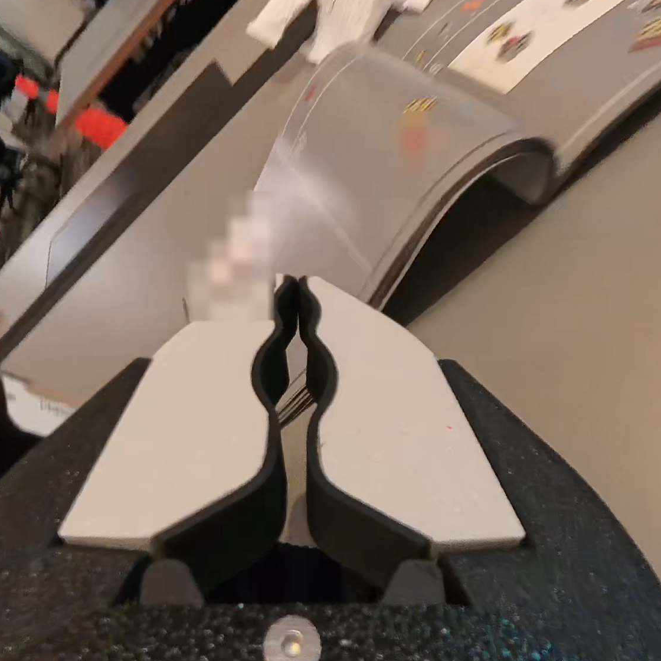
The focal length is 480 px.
**Question:** Quick one: depth of the spot at x=271, y=568?
**Answer:** 16.7 centimeters.

**Question:** What's the camera's distance to the spot at x=259, y=82?
**Answer:** 35.1 centimeters.

**Question:** Looking at this photo, is the spot at x=440, y=484 or the spot at x=105, y=137 farther from where the picture was taken?
**Answer:** The spot at x=105, y=137.

**Question:** closest to cam between the spot at x=127, y=441 and the spot at x=591, y=59?
**Answer:** The spot at x=127, y=441.

**Question:** Give me the depth of the spot at x=205, y=49.
**Answer:** 46.3 centimeters.

**Question:** How far apart, point to point, are the spot at x=259, y=82 and the spot at x=127, y=441?
**Answer:** 34.4 centimeters.

